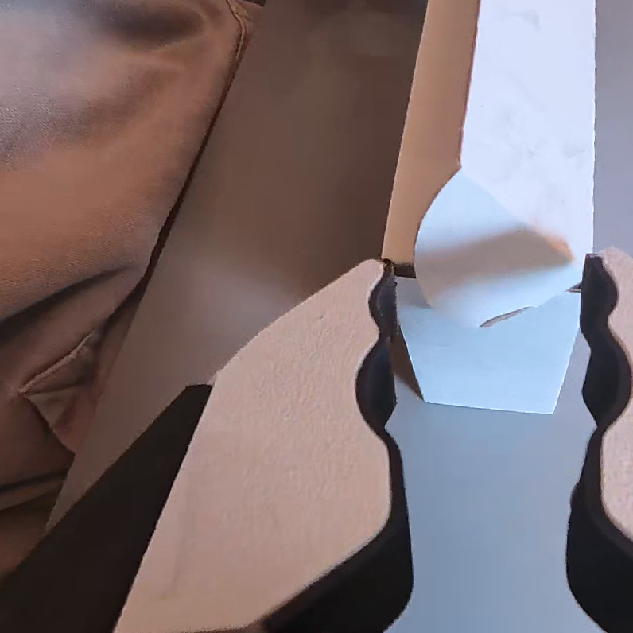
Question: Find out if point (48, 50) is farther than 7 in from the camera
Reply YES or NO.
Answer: YES.

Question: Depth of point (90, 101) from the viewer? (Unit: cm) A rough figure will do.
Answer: That's 33 cm.

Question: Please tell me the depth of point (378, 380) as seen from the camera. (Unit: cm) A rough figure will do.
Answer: Roughly 10 cm.

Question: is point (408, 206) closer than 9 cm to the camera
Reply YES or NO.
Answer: NO.

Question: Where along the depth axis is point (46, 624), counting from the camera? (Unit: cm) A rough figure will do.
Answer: The depth is 7 cm.

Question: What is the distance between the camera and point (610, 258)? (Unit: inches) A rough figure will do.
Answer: Around 4 in.

